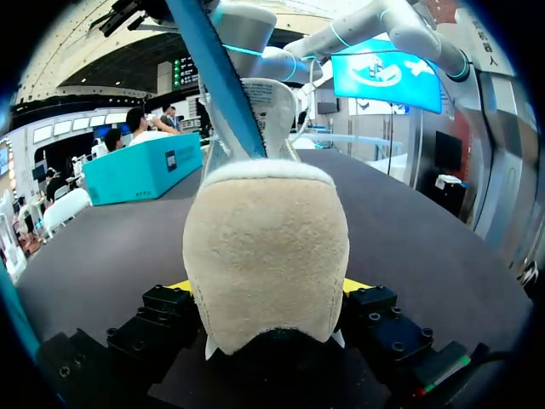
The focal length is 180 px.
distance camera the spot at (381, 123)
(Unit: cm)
about 296.3 centimeters
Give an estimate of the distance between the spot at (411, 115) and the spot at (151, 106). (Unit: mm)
about 8385 millimeters
